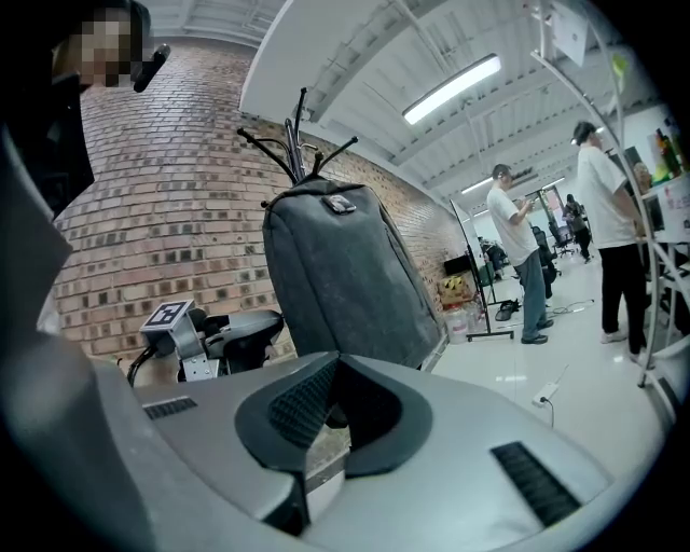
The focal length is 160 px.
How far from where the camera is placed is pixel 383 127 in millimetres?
1644

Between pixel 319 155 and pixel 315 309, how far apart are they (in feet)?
1.083

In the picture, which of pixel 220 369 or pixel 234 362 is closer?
pixel 220 369

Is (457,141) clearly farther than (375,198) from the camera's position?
Yes

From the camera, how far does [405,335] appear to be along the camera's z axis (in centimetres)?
23.8

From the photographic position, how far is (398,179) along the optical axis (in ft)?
6.822

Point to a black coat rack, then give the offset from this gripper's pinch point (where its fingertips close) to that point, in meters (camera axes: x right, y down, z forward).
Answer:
(297, 139), offset (-0.146, -0.486, 0.320)

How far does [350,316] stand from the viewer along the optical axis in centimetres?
21.3

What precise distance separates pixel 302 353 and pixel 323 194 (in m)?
0.297

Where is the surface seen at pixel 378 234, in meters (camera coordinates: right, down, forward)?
(0.058, -0.067, 0.269)

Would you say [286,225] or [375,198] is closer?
[286,225]

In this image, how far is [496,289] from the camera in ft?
9.036

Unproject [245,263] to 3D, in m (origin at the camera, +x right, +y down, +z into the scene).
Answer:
(-0.438, -0.045, 0.653)

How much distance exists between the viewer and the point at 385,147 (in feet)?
6.549

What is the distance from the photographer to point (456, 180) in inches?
116.94

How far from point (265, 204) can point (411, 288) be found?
44.4cm

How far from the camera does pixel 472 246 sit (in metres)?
1.621

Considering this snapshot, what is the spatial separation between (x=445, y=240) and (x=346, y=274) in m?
3.328
